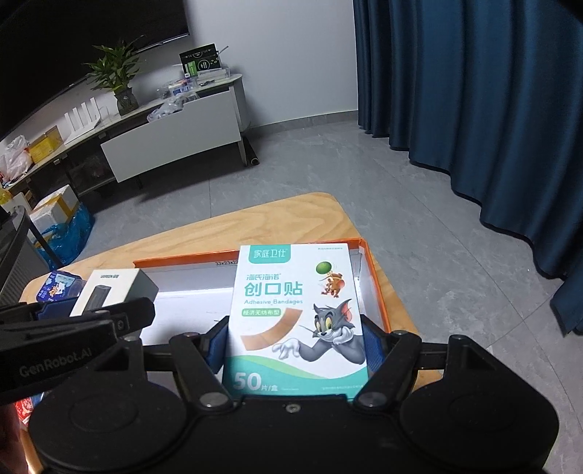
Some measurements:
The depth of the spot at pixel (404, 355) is 7.7 cm.
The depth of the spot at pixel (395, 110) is 114.1 cm.
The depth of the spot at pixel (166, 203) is 117.3 cm.
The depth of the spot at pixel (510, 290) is 63.1 cm.
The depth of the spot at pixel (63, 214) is 91.4 cm.
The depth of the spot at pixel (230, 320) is 12.3 cm.
